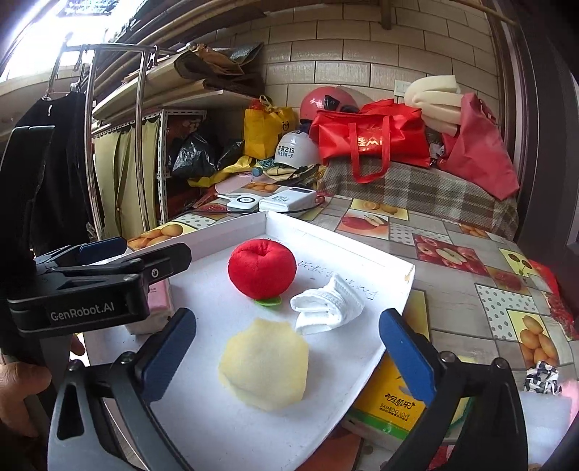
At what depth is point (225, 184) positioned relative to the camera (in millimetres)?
957

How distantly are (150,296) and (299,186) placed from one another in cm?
73.3

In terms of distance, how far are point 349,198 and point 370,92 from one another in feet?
2.14

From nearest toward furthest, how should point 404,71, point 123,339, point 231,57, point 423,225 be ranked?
point 123,339
point 423,225
point 404,71
point 231,57

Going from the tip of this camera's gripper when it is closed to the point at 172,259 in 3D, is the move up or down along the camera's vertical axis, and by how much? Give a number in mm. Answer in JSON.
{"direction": "up", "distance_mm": 28}

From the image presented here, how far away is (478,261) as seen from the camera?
0.33m

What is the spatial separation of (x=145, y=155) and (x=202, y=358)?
1094 millimetres

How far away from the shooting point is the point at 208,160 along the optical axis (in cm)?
90.3

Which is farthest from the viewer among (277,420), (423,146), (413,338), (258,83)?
(258,83)

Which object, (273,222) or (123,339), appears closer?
(123,339)

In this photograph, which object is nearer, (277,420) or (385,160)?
(277,420)

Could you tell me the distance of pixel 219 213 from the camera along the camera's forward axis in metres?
0.46

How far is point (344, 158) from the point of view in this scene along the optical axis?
0.69m

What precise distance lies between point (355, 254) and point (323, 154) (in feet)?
1.78

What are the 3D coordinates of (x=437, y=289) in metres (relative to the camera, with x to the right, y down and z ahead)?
(0.214, 0.062, 0.260)

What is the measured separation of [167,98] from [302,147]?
2.036 ft

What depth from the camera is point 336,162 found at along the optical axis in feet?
2.33

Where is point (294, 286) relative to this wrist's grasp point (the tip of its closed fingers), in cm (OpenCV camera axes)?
(0.7, 1.0, 12.7)

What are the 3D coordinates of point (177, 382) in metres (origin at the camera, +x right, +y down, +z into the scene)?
(-0.084, 0.106, 0.134)

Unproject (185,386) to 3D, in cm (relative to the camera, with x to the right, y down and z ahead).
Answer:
(-7.7, 10.7, 13.2)

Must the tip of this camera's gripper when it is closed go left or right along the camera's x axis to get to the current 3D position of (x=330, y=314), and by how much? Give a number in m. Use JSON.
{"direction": "right", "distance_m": 0.031}

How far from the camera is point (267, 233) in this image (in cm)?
37.0

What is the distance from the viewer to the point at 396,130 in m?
0.56

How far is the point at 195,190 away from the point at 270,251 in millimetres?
1088

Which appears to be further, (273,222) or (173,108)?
(173,108)

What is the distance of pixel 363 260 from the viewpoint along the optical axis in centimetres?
27.2

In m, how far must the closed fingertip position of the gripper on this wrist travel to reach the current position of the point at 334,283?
0.09
